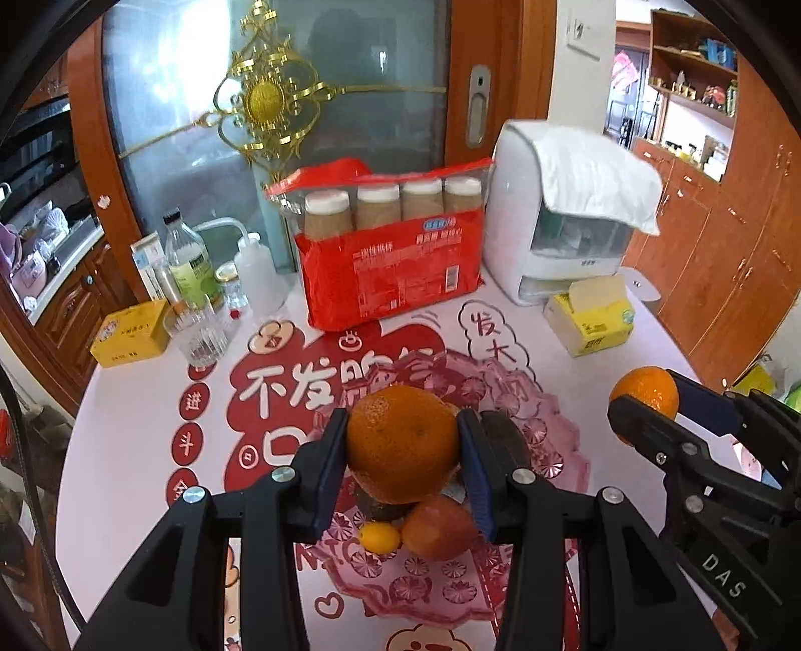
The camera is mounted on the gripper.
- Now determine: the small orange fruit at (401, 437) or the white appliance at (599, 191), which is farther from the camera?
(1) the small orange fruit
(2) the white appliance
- (2)
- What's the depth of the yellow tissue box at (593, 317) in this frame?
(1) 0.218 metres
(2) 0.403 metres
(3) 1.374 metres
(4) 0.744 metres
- (2)
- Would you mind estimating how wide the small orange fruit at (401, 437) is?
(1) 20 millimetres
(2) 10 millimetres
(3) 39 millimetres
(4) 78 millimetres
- (3)
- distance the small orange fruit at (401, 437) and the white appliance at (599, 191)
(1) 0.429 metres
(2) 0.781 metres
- (1)
